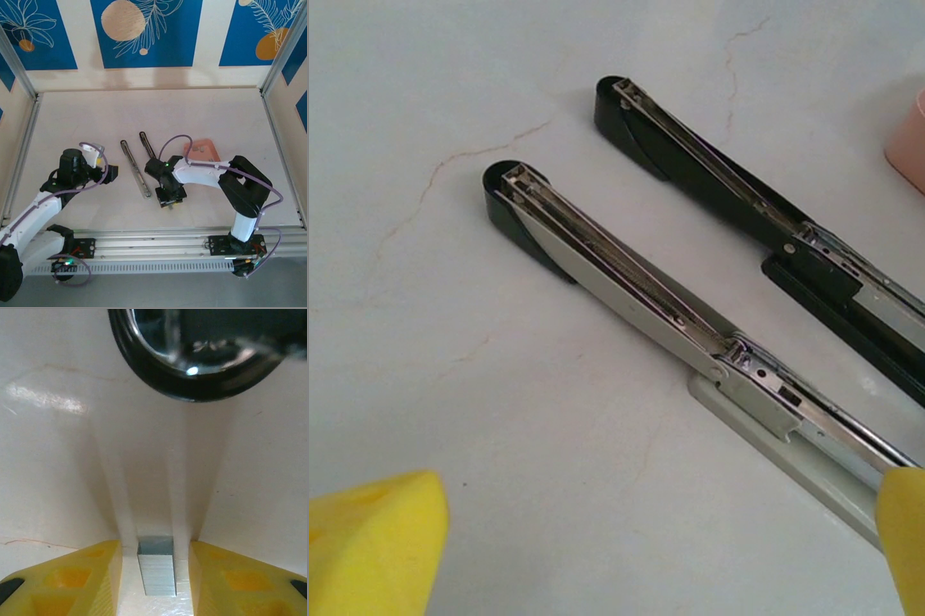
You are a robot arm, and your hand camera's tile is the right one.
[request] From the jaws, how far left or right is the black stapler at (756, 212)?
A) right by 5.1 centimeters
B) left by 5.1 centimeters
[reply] A) right by 5.1 centimeters
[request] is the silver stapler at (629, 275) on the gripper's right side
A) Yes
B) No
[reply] B) No
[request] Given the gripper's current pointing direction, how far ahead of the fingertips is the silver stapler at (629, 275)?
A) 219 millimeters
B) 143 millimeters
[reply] B) 143 millimeters
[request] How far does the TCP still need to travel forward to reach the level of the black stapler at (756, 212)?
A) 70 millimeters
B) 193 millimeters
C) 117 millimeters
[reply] B) 193 millimeters
